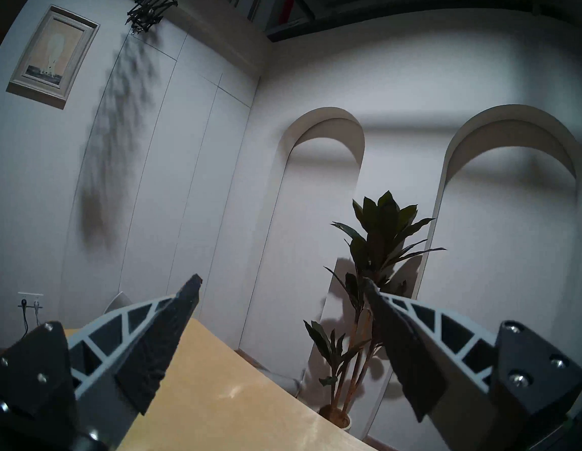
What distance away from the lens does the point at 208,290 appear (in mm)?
2295

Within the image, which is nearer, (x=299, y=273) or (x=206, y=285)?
(x=299, y=273)

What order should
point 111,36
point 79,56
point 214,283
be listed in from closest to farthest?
point 79,56 → point 111,36 → point 214,283

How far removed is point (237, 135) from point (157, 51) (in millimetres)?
925

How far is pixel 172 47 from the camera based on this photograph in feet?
5.25

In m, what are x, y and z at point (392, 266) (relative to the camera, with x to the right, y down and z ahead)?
(0.584, 0.236, 1.396)

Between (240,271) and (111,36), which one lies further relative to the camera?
(240,271)

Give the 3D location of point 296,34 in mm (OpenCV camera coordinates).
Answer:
(62, -1909, 2253)

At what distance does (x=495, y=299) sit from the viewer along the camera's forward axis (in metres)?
1.21

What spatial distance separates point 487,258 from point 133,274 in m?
2.35

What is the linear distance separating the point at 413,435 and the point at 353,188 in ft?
5.57

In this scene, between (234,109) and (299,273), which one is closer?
(299,273)

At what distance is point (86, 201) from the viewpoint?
1.41m

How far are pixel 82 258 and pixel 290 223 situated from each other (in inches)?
60.87

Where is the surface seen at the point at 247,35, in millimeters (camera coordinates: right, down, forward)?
(-393, -1730, 2040)

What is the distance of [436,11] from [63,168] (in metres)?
2.70

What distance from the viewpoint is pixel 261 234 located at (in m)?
2.16

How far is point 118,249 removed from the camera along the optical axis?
1.62m

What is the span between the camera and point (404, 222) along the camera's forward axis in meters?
1.17

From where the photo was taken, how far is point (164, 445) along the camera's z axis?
0.40 metres

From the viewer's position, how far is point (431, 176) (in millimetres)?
1344

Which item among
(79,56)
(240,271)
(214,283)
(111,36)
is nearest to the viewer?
(79,56)

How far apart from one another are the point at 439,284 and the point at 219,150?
1.96 m
